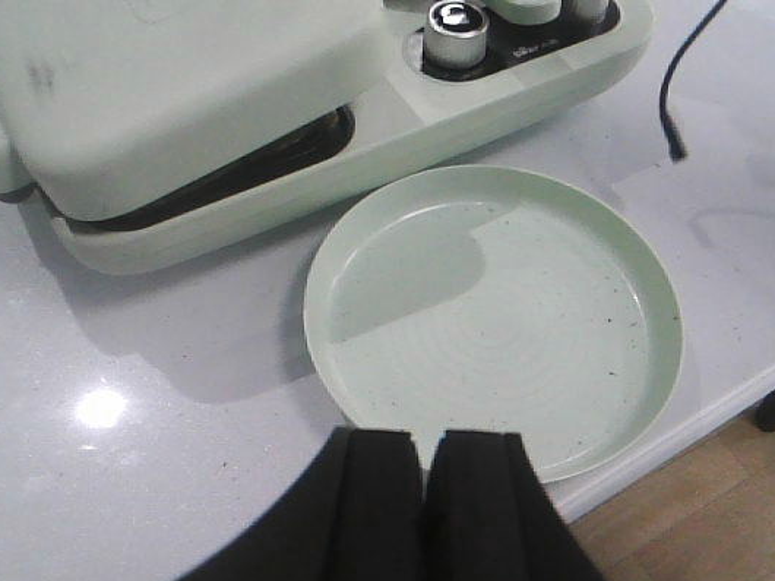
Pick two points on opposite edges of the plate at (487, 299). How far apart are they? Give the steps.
Physical span ≈ 18.3 cm
Opposite edges: (306, 295), (682, 345)
Span in the image = √((682 − 306)² + (345 − 295)²) = 379 px
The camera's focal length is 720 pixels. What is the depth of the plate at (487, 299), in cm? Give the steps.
Depth = focal length × physical span ÷ span in the image = 720 × 18.3 ÷ 379 = 34.8 cm
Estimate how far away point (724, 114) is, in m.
0.464
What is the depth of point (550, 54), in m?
0.394
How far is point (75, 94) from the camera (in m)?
0.290
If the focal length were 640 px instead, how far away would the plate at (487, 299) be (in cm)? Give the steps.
Depth = focal length × physical span ÷ span in the image = 640 × 18.3 ÷ 379 = 30.9 cm
